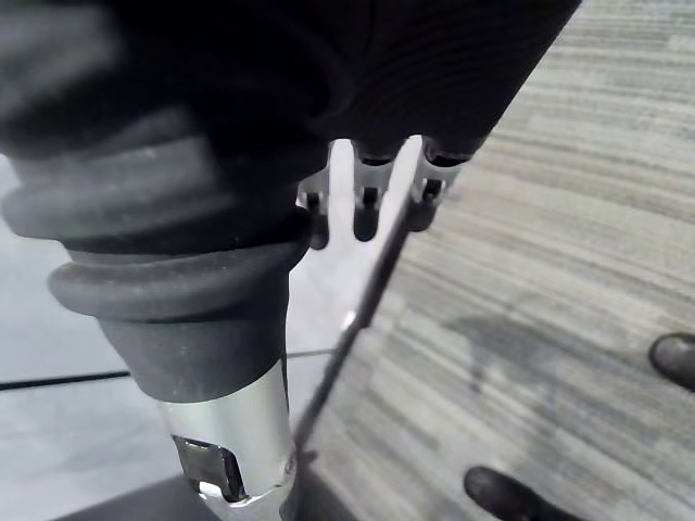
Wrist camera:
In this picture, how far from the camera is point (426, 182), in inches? 5.5in
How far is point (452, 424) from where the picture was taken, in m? 0.600m
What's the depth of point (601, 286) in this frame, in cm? 49.0cm
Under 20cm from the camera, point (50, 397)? nope
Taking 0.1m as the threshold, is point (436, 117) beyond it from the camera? nope
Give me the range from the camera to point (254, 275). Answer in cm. 5.6cm
